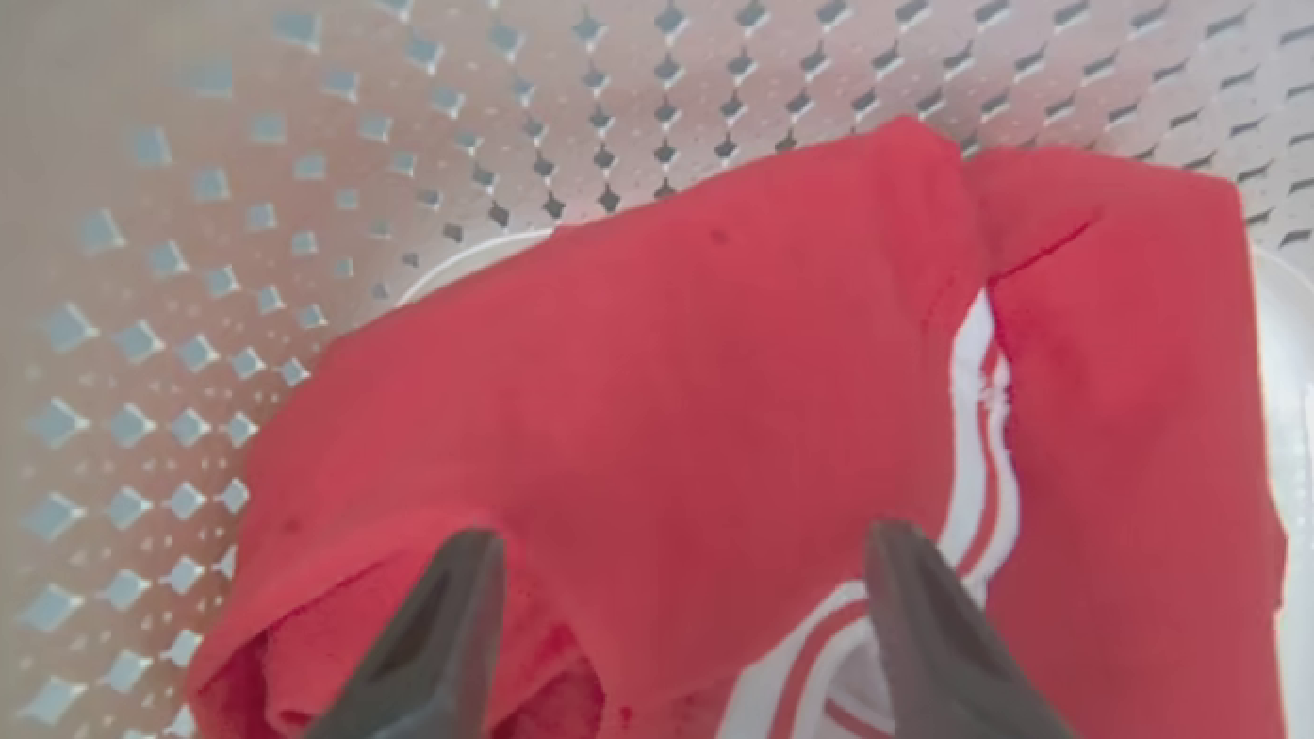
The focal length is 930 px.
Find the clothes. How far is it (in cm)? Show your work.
Pixel: (732, 393)
Endpoints: (270, 422), (1281, 699)
Apparent size = sqrt((1281 - 270)^2 + (699 - 422)^2) = 1048 px
Physical size ≈ 18.6 cm
Distance from the camera = focal length * physical size / apparent size = 930 * 18.6 / 1048 = 16.5 cm
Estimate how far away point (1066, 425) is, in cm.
16.3
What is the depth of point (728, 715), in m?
0.139
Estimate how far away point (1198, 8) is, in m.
0.138
